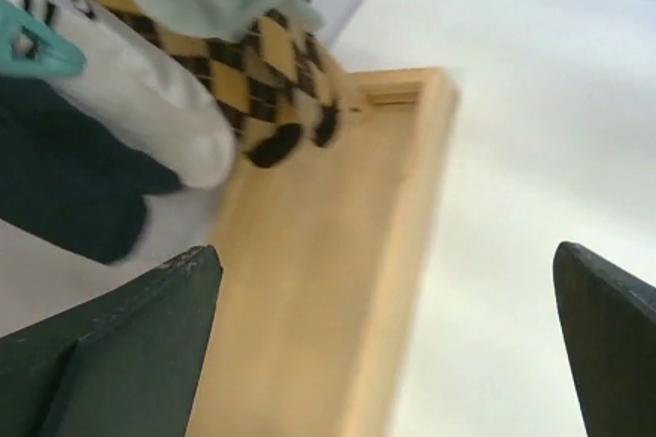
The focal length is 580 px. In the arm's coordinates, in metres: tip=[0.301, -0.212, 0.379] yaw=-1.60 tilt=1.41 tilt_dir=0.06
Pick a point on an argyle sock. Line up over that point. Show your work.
Argyle sock: at (275, 72)
Spot straight below the gripper: (623, 426)
Offset right in the image ≈ -0.205 m
Offset up in the image ≈ 0.275 m
Image right, in the arm's axes = (cos(yaw), sin(yaw)) = (cos(-1.60), sin(-1.60)) = (-0.029, -1.000)
Image up, in the arm's axes = (-sin(yaw), cos(yaw)) = (1.000, -0.029)
Move = offset right × image right + offset up × image up = -0.205 × (-0.029, -1.000) + 0.275 × (1.000, -0.029) = (0.281, 0.197) m
New position = tip + move = (0.301, -0.212) + (0.281, 0.197) = (0.582, -0.015) m
Length of the move = √(0.281² + 0.197²) = 0.343 m
Lined up already (within 0.02 m)? 0.343 ≥ 0.02, so no
